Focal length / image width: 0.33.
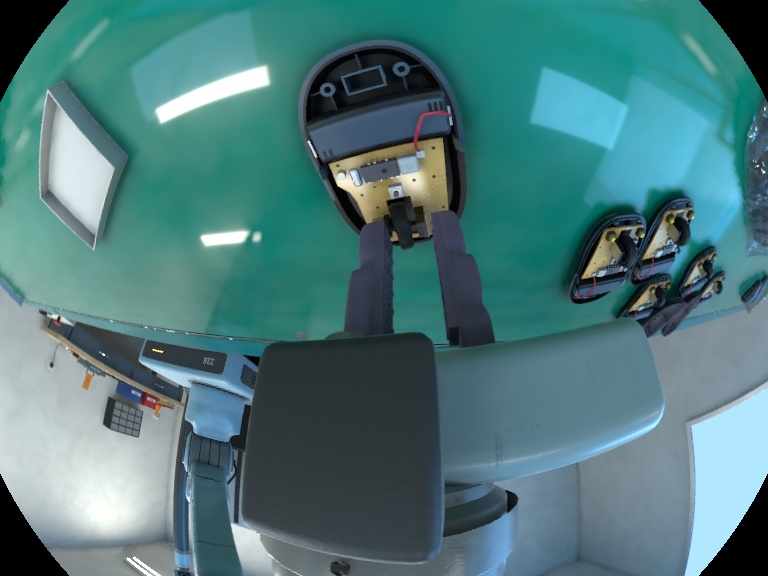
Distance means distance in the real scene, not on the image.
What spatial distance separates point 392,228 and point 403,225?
0.011 metres

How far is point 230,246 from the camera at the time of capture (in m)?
0.154

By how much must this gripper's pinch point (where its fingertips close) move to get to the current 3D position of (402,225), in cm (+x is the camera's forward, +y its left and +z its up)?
(-0.7, -0.5, 0.2)

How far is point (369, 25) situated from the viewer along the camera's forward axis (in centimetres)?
5.8

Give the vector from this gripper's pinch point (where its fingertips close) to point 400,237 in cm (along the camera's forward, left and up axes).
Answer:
(-0.4, -0.4, -0.3)

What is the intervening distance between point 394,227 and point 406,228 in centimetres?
1.1

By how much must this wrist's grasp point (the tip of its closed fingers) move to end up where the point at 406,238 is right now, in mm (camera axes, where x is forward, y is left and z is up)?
(-4, -7, -4)

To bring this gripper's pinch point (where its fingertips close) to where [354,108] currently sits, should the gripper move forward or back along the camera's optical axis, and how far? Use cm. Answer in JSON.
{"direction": "back", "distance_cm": 4.0}

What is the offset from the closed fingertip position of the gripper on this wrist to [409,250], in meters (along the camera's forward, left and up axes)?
(0.042, -0.013, -0.002)

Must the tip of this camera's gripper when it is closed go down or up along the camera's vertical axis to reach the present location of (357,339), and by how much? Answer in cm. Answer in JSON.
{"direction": "down", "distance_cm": 3.4}

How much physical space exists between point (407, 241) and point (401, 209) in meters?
0.015

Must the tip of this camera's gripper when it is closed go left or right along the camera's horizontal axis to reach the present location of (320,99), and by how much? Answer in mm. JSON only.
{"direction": "left", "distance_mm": 28}

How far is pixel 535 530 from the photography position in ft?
4.817

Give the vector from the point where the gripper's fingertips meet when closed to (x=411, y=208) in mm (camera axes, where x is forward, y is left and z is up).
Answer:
(13, -11, 16)

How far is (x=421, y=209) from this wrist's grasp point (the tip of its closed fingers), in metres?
0.019

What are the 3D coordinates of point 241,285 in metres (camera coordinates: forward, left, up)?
(0.191, 0.118, 0.002)

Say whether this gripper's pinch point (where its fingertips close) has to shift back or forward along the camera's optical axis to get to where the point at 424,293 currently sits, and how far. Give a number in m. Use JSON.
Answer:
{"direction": "forward", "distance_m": 0.081}

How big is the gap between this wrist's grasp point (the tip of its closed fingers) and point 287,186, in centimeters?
5.9

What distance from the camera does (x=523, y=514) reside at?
161.7 cm

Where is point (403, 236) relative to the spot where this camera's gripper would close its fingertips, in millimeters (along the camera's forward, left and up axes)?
(-4, -6, -3)
